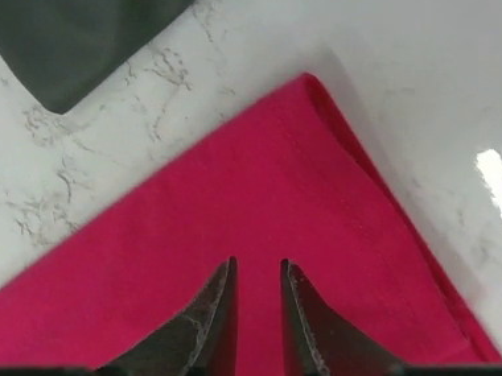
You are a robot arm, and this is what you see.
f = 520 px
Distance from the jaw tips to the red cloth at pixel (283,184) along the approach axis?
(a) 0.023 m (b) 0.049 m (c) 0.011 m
b
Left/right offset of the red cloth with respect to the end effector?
Right: 0.009 m.
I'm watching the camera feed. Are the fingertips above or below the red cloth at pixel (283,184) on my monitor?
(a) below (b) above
a
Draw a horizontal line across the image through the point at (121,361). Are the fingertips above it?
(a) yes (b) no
a
